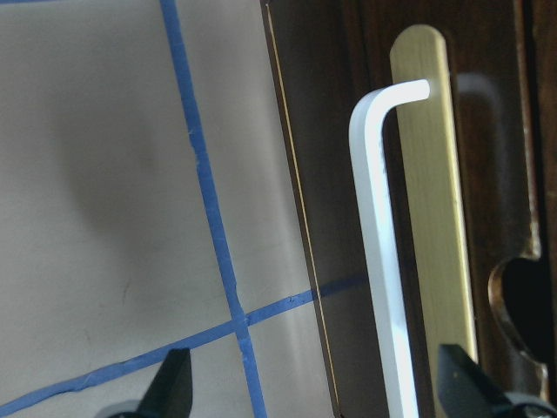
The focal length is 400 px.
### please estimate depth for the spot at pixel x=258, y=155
about 11.8 inches

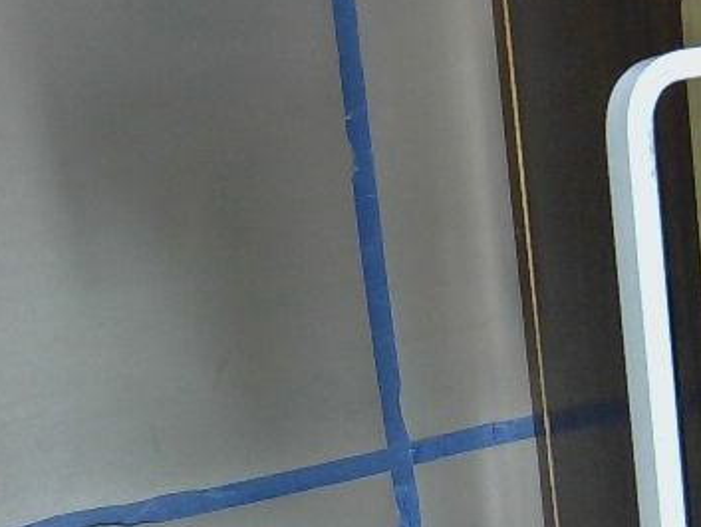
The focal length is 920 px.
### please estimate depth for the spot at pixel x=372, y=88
about 15.0 inches

